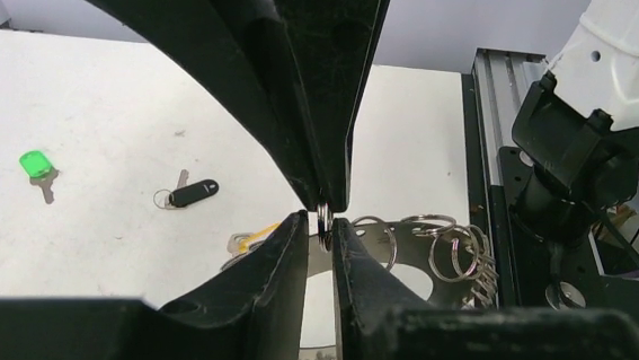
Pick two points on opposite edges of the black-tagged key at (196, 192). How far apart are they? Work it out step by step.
Real span: about 4.8 cm
Edges: (169, 202), (218, 185)
Span in pixels = sqrt((218 - 169)^2 + (202 - 185)^2) = 52 px
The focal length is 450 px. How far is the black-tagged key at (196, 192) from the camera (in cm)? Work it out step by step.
Distance from the camera = focal length * real span / span in pixels = 450 * 4.8 / 52 = 41.5 cm
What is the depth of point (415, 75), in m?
0.583
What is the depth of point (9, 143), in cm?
48.2
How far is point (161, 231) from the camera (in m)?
0.401
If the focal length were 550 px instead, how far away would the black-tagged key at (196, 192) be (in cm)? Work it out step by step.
Distance from the camera = focal length * real span / span in pixels = 550 * 4.8 / 52 = 50.8 cm
